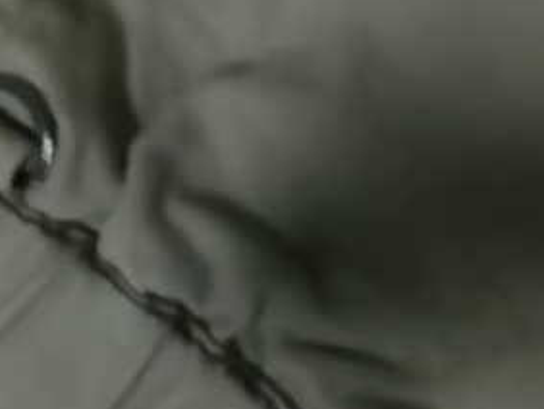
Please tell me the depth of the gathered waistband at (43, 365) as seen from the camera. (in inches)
about 7.2 in
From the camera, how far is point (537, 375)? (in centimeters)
about 17.5 cm
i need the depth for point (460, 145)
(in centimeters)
about 17.7 cm
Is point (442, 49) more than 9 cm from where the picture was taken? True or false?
true
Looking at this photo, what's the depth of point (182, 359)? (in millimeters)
about 182 mm
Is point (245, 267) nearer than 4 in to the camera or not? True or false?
false
